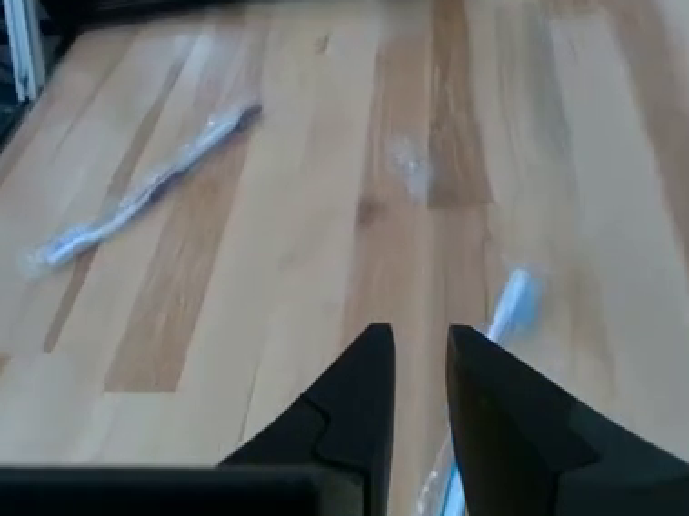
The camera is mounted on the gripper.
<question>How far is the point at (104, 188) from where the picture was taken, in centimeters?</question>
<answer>43.9</answer>
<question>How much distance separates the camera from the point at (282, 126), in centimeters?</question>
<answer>43.4</answer>
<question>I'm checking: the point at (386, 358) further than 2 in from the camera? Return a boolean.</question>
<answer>true</answer>
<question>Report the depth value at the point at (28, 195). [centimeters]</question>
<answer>45.6</answer>
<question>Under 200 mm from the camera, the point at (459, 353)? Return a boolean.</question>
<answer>true</answer>
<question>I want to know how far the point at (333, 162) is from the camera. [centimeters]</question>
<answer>39.6</answer>
